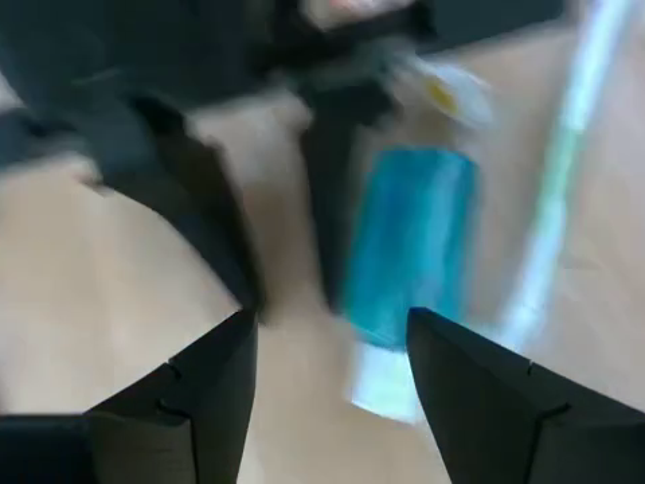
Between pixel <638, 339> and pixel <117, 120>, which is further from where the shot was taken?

pixel <638, 339>

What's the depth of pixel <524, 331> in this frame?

Estimated at 6 inches.

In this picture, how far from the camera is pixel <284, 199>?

Depth: 7 inches.

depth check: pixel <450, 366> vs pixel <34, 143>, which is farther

pixel <34, 143>

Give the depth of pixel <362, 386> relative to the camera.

Roughly 6 inches from the viewpoint.

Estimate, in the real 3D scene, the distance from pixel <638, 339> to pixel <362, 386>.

They're about 3 inches apart.

